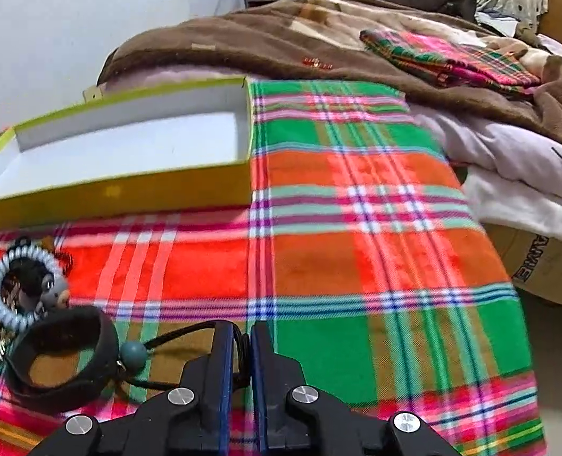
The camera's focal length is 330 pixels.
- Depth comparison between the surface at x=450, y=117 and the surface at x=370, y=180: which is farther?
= surface at x=450, y=117
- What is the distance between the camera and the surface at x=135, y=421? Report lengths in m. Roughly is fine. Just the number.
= 0.06
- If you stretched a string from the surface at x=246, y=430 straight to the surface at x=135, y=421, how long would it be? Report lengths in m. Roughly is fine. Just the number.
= 0.07
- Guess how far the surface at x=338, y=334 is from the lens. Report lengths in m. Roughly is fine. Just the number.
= 0.14
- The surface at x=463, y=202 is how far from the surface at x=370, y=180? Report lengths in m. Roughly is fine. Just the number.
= 0.07
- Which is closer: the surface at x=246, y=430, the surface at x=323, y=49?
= surface at x=246, y=430
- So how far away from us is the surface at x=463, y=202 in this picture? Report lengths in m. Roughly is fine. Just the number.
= 0.21
